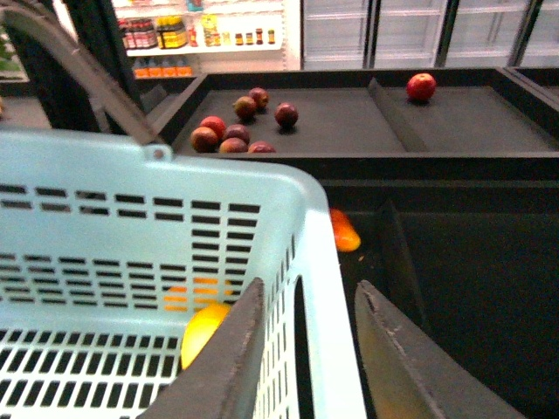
What distance separates pixel 436,363 from pixel 293,185? Use mm. No need to be exact.
198 mm

Is it the case that pixel 383,235 lies farther from the camera than pixel 293,185? Answer yes or no.
yes

What's the depth of pixel 371,144 in this frame? Use mm. No need to be exact.
987 mm

camera to pixel 346,249 distance pls
Use mm. No need to be exact.
685 mm

Please compare pixel 436,363 and pixel 31,276 and say which is nearer to the camera.
pixel 436,363

depth of pixel 381,284
Use mm. No need to be exact.
622 mm

How far is pixel 383,235 from pixel 381,284? Use mm. No need to be exact.
124 mm

